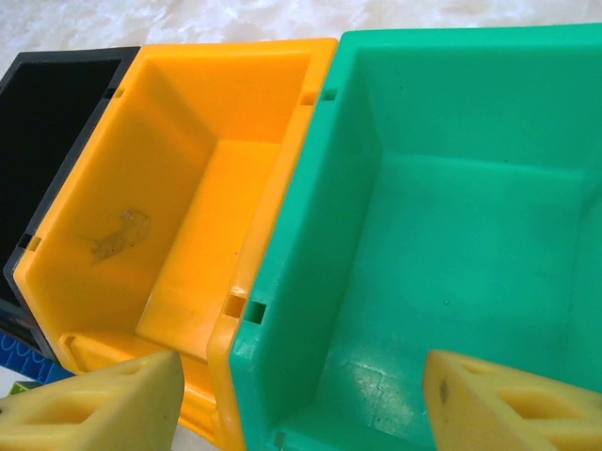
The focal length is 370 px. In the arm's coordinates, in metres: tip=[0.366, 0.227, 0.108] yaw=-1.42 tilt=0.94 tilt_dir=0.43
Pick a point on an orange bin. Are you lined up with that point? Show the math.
Orange bin: at (141, 262)
Where the gripper would land if lowered straight down: (372, 384)
Gap right in the image ≈ -0.129 m
Gap up in the image ≈ 0.069 m
Image right, in the arm's axes = (cos(yaw), sin(yaw)) = (cos(-1.42), sin(-1.42)) = (0.150, -0.989)
Image up, in the arm's axes = (-sin(yaw), cos(yaw)) = (0.989, 0.150)
Move = gap right × image right + gap up × image up = -0.129 × (0.150, -0.989) + 0.069 × (0.989, 0.150) = (0.049, 0.138) m
New position = tip + move = (0.366, 0.227) + (0.049, 0.138) = (0.415, 0.365) m
Distance to move = √(0.049² + 0.138²) = 0.146 m
Lined up (within 0.02 m)? 0.146 ≥ 0.02, so no
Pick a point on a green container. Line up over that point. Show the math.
Green container: at (439, 225)
Where the gripper would land if lowered straight down: (372, 384)
Gap right in the image ≈ 0.042 m
Gap up in the image ≈ 0.075 m
Image right, in the arm's axes = (cos(yaw), sin(yaw)) = (cos(-1.42), sin(-1.42)) = (0.150, -0.989)
Image up, in the arm's axes = (-sin(yaw), cos(yaw)) = (0.989, 0.150)
Move = gap right × image right + gap up × image up = 0.042 × (0.150, -0.989) + 0.075 × (0.989, 0.150) = (0.080, -0.030) m
New position = tip + move = (0.366, 0.227) + (0.080, -0.030) = (0.446, 0.197) m
Distance to move = √(0.080² + (-0.030)²) = 0.085 m
Already lined up (within 0.02 m)? 0.085 ≥ 0.02, so no
